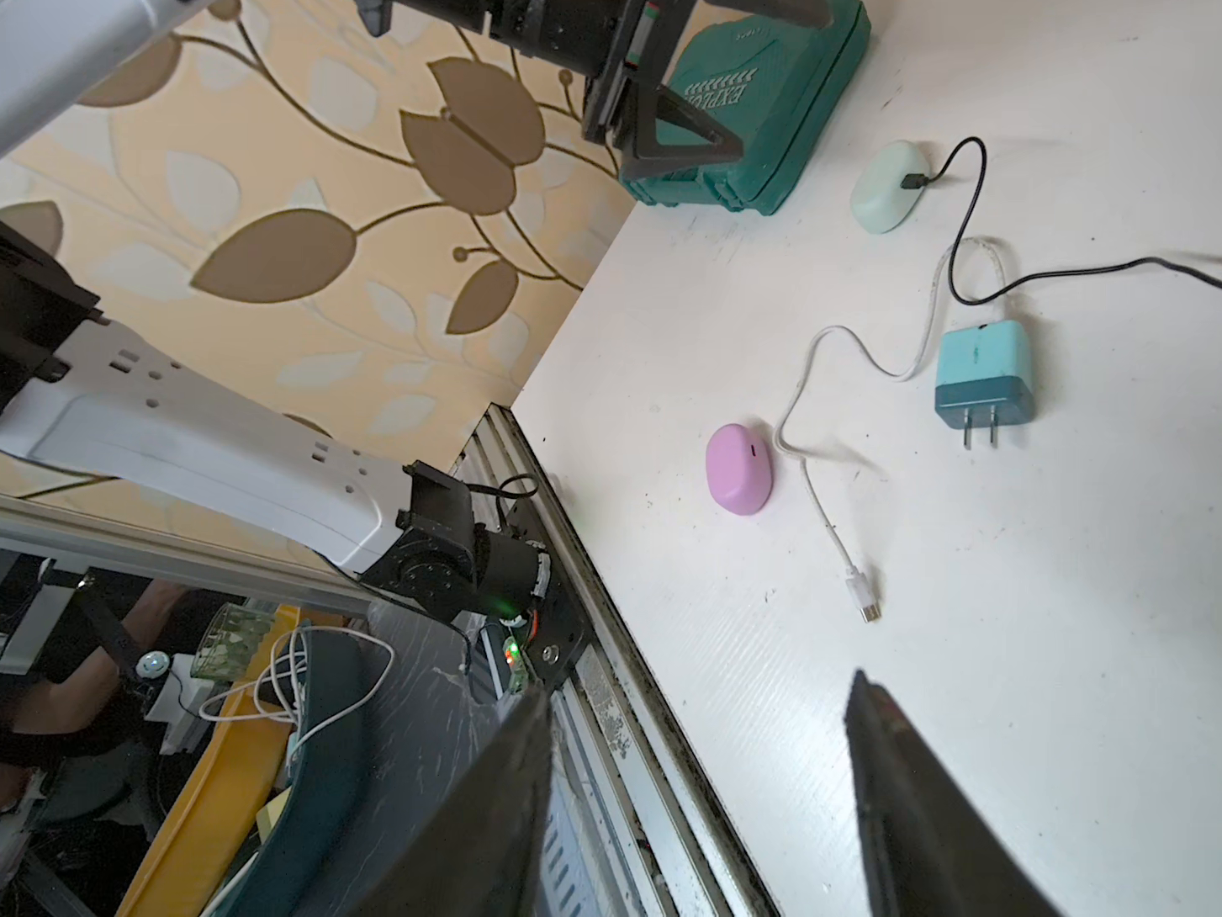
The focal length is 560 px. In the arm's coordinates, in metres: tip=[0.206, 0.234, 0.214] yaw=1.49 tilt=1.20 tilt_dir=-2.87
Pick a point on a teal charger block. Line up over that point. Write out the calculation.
Teal charger block: pixel (984, 357)
Spot straight below the gripper: (1047, 783)
Error right in the picture ~ 0.032 m (measured in the arm's xy plane; from this camera angle, the point appears left of the landing spot)
Error up in the picture ~ 0.164 m
Picture right, in the arm's axes = (cos(yaw), sin(yaw)) = (cos(1.49), sin(1.49)) = (0.081, 0.997)
Picture up, in the arm's axes = (-sin(yaw), cos(yaw)) = (-0.997, 0.081)
Move = error right * picture right + error up * picture up = 0.032 * (0.081, 0.997) + 0.164 * (-0.997, 0.081) = (-0.161, 0.045) m
Target = tip + move = (0.206, 0.234) + (-0.161, 0.045) = (0.045, 0.279) m
Length of the move = sqrt((-0.161)**2 + 0.045**2) = 0.167 m
Already lined up (within 0.02 m)? 0.167 >= 0.02, so no
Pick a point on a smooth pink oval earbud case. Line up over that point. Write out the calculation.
Smooth pink oval earbud case: pixel (737, 456)
Spot straight below the gripper: (1047, 783)
Error right in the picture ~ -0.124 m
Error up in the picture ~ 0.172 m
Picture right, in the arm's axes = (cos(yaw), sin(yaw)) = (cos(1.49), sin(1.49)) = (0.081, 0.997)
Picture up, in the arm's axes = (-sin(yaw), cos(yaw)) = (-0.997, 0.081)
Move = error right * picture right + error up * picture up = -0.124 * (0.081, 0.997) + 0.172 * (-0.997, 0.081) = (-0.182, -0.110) m
Target = tip + move = (0.206, 0.234) + (-0.182, -0.110) = (0.024, 0.124) m
Length of the move = sqrt((-0.182)**2 + (-0.110)**2) = 0.213 m
Already lined up (within 0.02 m)? 0.213 >= 0.02, so no
